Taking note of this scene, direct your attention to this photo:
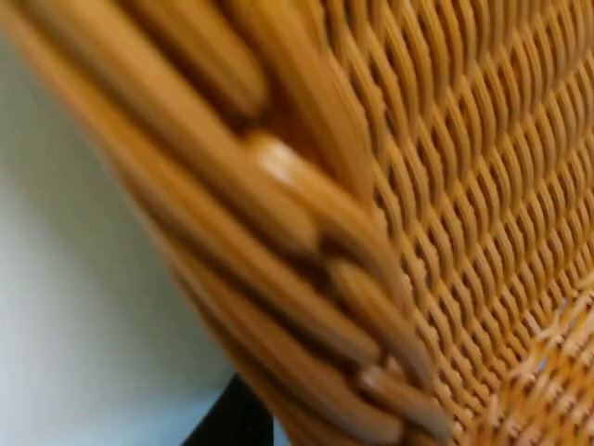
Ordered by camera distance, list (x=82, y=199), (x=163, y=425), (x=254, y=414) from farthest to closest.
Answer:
(x=163, y=425), (x=82, y=199), (x=254, y=414)

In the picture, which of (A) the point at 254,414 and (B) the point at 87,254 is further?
(B) the point at 87,254

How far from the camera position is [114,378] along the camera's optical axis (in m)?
0.124

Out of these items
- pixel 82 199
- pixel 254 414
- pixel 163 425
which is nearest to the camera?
pixel 254 414

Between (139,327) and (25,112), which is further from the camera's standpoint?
(139,327)

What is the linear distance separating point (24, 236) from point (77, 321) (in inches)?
0.83

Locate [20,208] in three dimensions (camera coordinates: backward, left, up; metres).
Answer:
(-0.101, 0.049, 0.004)

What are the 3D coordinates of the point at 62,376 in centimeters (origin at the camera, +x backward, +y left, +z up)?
(-11.6, 4.8, -2.9)

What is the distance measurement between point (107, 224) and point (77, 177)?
11mm

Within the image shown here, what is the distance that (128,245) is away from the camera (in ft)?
0.384

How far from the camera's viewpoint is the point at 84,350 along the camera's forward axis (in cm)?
11.8

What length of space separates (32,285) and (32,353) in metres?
0.014

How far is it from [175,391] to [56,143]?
6.4 centimetres

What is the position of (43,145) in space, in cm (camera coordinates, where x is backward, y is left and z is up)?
(-10.1, 4.5, 1.5)

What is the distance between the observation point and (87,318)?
0.380 ft

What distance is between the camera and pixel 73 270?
4.38 inches

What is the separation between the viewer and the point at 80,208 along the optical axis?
10.9cm

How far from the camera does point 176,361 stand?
0.435ft

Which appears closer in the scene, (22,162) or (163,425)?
(22,162)

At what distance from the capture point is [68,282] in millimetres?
111

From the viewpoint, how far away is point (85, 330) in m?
0.116

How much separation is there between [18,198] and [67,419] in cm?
4.9
